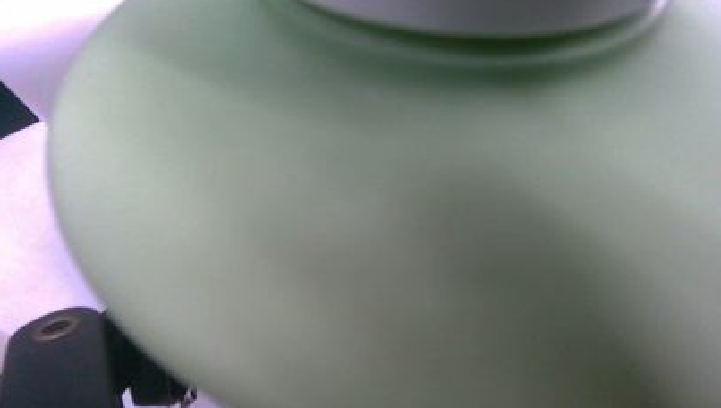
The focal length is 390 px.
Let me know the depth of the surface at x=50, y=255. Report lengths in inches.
Close to 10.7 in.
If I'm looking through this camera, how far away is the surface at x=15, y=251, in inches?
Maybe 10.8 in.
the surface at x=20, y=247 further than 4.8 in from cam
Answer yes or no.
yes
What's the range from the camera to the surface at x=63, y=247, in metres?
The depth is 0.276 m.
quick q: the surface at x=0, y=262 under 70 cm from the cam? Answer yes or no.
yes
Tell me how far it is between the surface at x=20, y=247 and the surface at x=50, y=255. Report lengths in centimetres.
Best guess: 2.4 cm.
